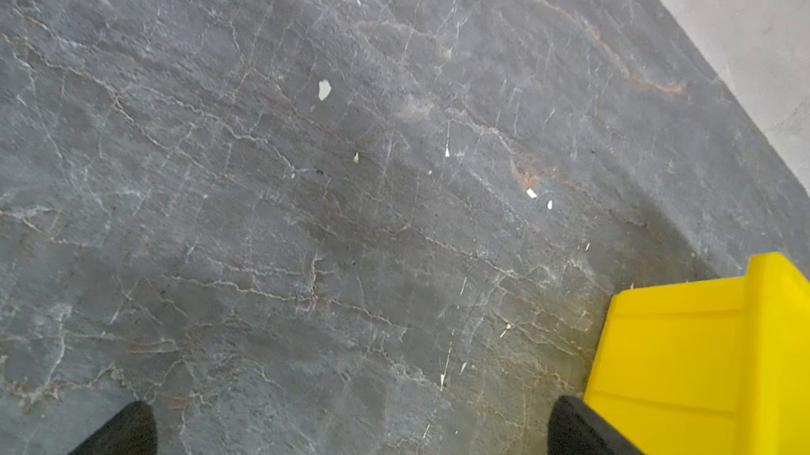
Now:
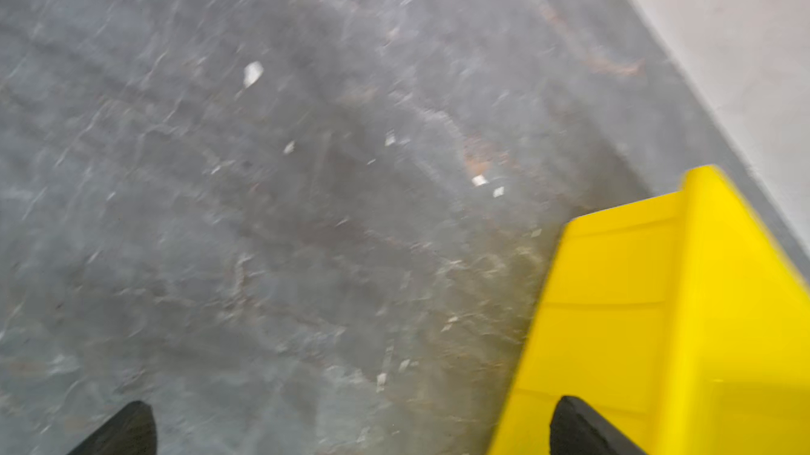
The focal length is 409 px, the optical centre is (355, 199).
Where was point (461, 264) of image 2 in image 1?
[514, 273]
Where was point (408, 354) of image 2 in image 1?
[466, 357]
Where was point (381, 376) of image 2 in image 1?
[442, 377]
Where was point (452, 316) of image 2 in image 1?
[507, 323]
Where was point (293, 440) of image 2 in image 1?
[362, 431]
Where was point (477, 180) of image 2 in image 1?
[529, 193]
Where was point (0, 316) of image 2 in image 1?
[115, 298]
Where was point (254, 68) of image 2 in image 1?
[325, 84]
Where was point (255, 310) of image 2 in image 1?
[327, 306]
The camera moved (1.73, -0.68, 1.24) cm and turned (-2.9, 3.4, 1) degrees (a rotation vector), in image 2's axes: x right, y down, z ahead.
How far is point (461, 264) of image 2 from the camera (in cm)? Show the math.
In image 1: (514, 273)
Lens distortion: small
Without the rotation = (514, 273) rotated by (2.9, -3.4, -1) degrees = (487, 248)
Shift in x = 487 - 461 = 26 px
Pixels from centre = 487 - 355 = 132 px
Depth = (focal length * move right - pixels from centre * move ahead) / shift = (409 * 1.73 - 132 * 1.24) / 26 = (707.57 - 163.68) / 26 = 543.89 / 26 = 20.9 cm
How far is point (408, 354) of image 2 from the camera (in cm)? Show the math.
In image 1: (466, 357)
Lens distortion: small, but non-square pixels can throw off triangulation
Estimated depth ≈ 18.0 cm
